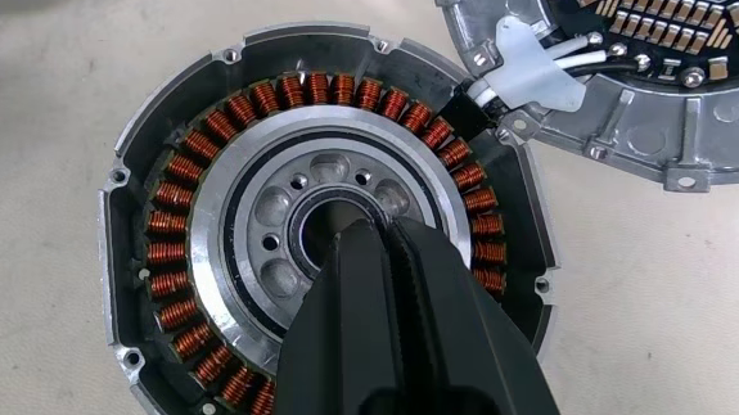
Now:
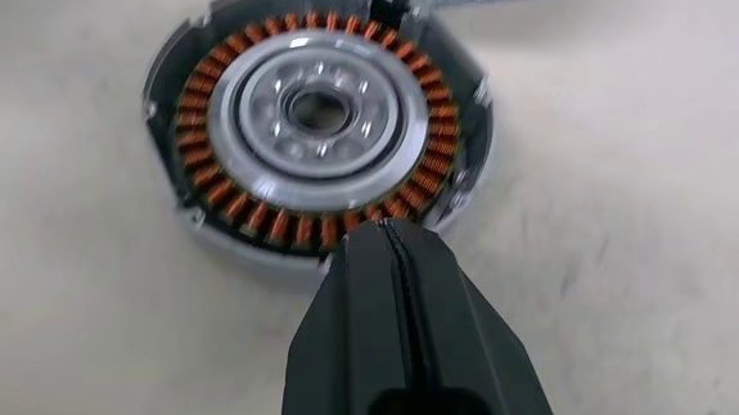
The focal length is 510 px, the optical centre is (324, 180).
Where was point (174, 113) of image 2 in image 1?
[154, 176]
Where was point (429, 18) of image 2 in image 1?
[520, 148]
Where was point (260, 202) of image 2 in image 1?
[222, 346]
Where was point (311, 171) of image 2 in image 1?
hidden
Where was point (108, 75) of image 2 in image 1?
[99, 53]
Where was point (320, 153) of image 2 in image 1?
hidden
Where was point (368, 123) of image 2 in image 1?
hidden
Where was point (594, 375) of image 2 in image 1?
out of view
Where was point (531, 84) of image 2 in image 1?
[598, 237]
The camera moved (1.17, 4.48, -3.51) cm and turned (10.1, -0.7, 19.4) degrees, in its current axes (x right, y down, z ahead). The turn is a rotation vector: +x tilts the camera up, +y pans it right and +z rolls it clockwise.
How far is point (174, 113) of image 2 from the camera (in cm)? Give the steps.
In image 1: (154, 176)
Lens distortion: small
With the camera's turn undone = (154, 176) rotated by (-10.1, 0.7, -19.4) degrees = (181, 322)
Shift in y = 322 - 113 = 209 px
Pixels from centre = 322 - 180 = 142 px
Depth = (focal length * move down - pixels from centre * move ahead) / shift = (510 * 4.48 - 142 * (-3.51)) / 209 = (2284.8 - (-498.42)) / 209 = 2783.22 / 209 = 13.3 cm
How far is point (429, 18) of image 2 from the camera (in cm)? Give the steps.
In image 1: (520, 148)
Lens distortion: small
With the camera's turn undone = (520, 148) rotated by (-10.1, 0.7, -19.4) degrees = (519, 172)
Shift in y = 172 - 18 = 154 px
Pixels from centre = 172 - 180 = -8 px
Depth = (focal length * move down - pixels from centre * move ahead) / shift = (510 * 4.48 - (-8) * (-3.51)) / 154 = (2284.8 - 28.08) / 154 = 2256.72 / 154 = 14.7 cm
